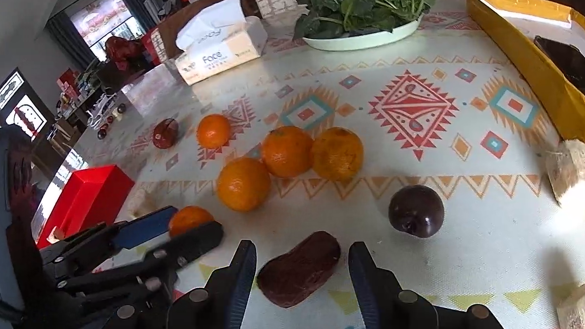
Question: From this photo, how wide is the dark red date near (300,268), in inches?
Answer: Approximately 1 inch.

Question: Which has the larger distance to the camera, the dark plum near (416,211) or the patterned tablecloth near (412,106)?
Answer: It would be the patterned tablecloth.

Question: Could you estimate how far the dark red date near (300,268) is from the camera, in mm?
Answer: Approximately 110 millimetres.

